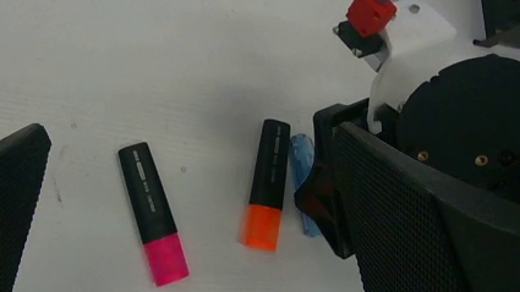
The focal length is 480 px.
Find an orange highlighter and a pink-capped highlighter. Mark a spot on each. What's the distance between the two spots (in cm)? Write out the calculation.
Orange highlighter: pixel (267, 197), depth ~ 37.7 cm
Pink-capped highlighter: pixel (156, 221), depth ~ 35.0 cm
Offset in the image plane ~ 8.6 cm
Depth offset = 37.7 - 35.0 = 2.7 cm
Total distance = sqrt(offset in the image plane**2 + depth offset**2) = sqrt(8.6**2 + 2.7**2) = 9.0 cm
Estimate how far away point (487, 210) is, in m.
0.081
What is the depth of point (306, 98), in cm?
42.8
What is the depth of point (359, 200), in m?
0.126
